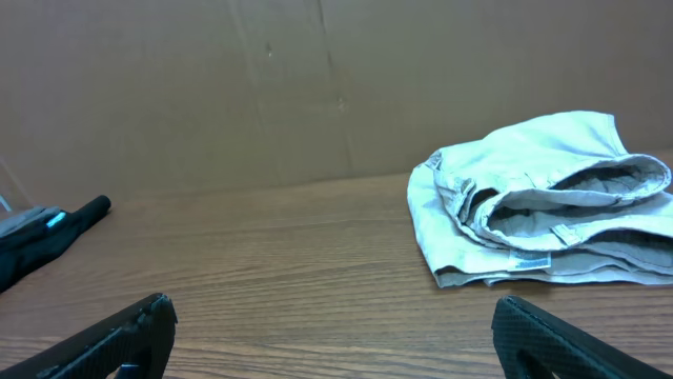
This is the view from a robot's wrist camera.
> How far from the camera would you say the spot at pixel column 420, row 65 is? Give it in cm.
55.4cm from the camera.
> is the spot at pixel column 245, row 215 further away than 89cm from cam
No
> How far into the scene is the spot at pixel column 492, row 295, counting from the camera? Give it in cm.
The depth is 33.4cm.
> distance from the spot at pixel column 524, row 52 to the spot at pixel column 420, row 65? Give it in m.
Looks like 0.157m.
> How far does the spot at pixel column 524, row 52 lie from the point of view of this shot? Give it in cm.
The camera is 52.2cm from the spot at pixel column 524, row 52.
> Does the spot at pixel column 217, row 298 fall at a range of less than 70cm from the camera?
Yes
